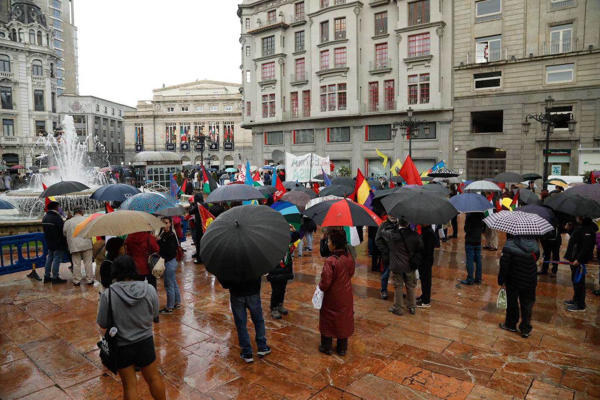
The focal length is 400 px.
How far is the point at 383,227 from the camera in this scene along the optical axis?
696cm

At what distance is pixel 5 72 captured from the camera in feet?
175

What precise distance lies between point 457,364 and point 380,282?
3435 mm

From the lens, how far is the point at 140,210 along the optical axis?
6480mm

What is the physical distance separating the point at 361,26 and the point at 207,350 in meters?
32.2

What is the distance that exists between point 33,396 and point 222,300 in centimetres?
339

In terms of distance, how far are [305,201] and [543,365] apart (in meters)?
5.62

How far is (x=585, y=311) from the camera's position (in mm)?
6723

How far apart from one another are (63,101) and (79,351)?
260 ft

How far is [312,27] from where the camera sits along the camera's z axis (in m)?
34.6

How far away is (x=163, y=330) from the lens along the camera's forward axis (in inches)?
238

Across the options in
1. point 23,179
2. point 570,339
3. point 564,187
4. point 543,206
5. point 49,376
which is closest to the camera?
point 49,376

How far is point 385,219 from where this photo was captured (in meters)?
8.93

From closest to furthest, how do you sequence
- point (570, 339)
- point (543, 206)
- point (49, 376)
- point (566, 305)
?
point (49, 376), point (570, 339), point (566, 305), point (543, 206)

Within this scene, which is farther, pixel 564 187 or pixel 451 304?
pixel 564 187

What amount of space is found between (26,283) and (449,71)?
28.7 m

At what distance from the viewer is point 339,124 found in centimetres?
3397

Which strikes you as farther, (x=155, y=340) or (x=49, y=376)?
(x=155, y=340)

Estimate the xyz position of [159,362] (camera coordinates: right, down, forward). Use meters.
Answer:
(-1.78, 2.06, 5.10)

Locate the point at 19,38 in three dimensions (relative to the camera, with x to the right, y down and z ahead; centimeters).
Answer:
(-3862, -2227, 5528)

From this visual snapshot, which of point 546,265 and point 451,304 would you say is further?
point 546,265

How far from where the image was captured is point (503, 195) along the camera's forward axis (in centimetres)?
1260

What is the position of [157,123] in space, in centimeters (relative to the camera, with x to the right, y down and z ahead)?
(-2316, -1249, 6544)
